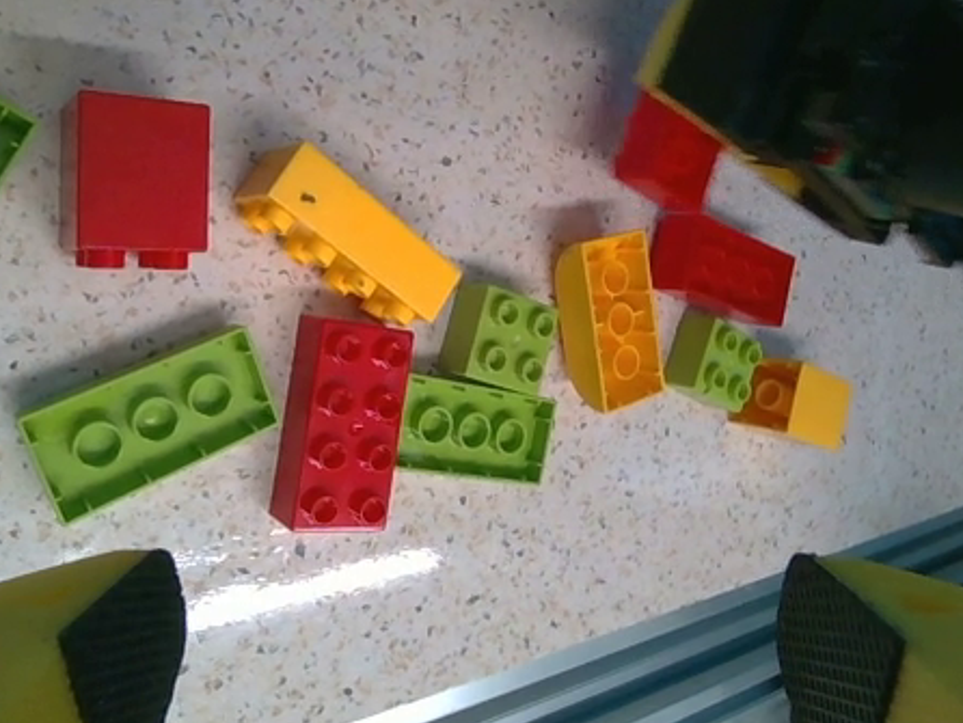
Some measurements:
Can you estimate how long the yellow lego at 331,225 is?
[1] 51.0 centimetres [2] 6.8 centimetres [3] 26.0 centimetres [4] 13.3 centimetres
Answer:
2
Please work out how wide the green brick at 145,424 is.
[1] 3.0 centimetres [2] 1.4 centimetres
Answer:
1
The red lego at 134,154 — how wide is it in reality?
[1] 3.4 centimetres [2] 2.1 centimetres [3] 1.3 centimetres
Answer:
1
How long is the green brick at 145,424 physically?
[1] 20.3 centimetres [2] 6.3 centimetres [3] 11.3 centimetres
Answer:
2
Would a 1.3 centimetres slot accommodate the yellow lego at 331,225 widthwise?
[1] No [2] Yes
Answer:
1
